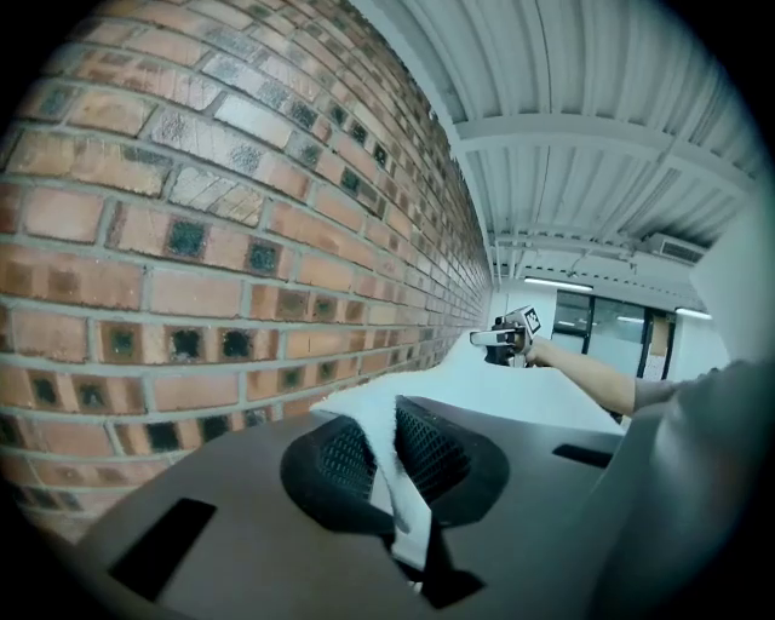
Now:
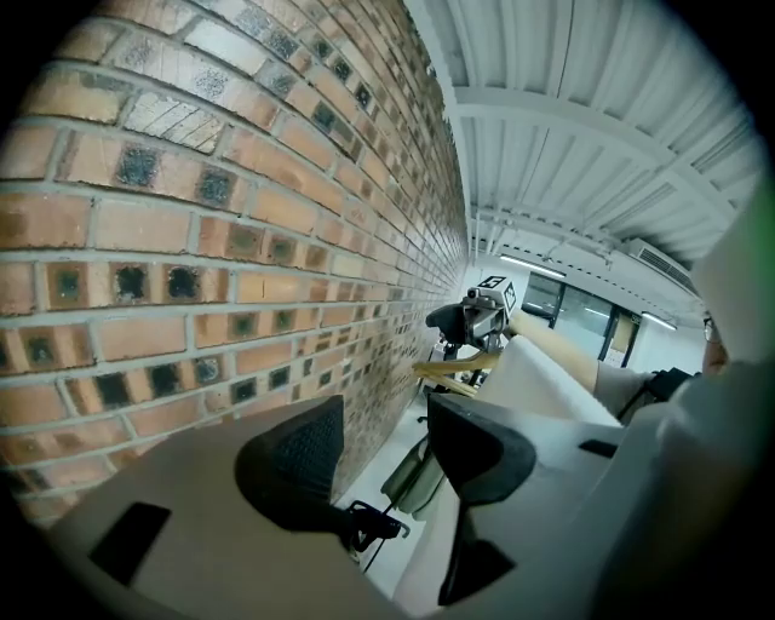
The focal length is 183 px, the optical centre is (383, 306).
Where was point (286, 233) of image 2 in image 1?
[328, 293]
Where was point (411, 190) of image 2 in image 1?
[432, 234]
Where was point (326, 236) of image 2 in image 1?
[362, 291]
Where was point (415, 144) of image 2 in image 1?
[431, 190]
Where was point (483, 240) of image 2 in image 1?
[505, 265]
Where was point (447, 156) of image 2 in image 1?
[460, 193]
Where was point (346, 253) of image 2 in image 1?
[381, 303]
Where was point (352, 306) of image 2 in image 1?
[387, 352]
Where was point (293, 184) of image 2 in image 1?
[331, 248]
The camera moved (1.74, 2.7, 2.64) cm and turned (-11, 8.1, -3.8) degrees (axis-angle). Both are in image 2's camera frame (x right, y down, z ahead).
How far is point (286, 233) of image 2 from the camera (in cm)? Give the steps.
In image 1: (328, 293)
Lens distortion: too large to triangulate
Estimated depth: about 25.8 cm
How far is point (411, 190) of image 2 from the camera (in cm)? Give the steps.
In image 1: (432, 234)
Lens distortion: too large to triangulate
Estimated depth: about 56.5 cm
